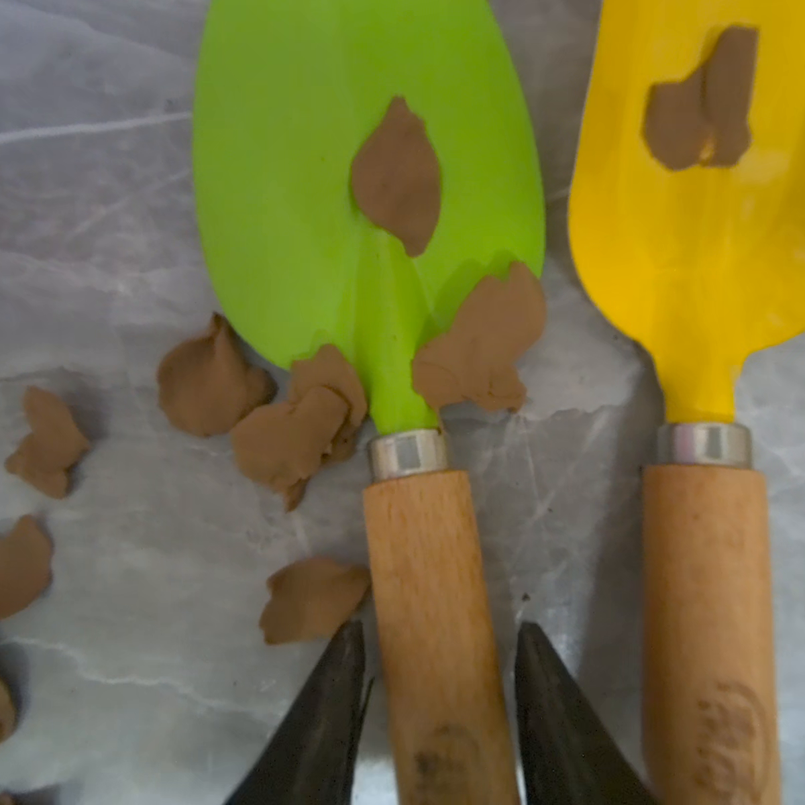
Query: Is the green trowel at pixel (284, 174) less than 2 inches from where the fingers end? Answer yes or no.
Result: no
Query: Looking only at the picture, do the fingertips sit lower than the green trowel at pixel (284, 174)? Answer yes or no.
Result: yes
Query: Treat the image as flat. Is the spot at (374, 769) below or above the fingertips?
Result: below
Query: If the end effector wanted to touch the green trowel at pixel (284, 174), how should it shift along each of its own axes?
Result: left by 1.3 inches / up by 3.3 inches / forward by 1.6 inches
